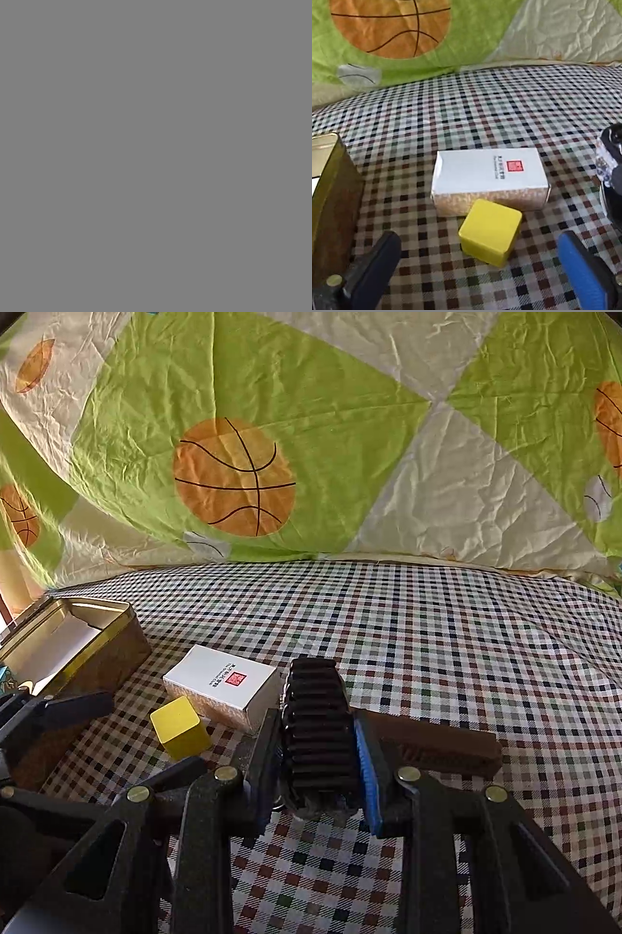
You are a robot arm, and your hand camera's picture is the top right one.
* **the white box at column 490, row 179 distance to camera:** 15 cm
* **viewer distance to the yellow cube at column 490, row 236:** 12 cm
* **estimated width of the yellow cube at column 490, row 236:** 3 cm
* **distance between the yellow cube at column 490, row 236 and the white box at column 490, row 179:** 4 cm
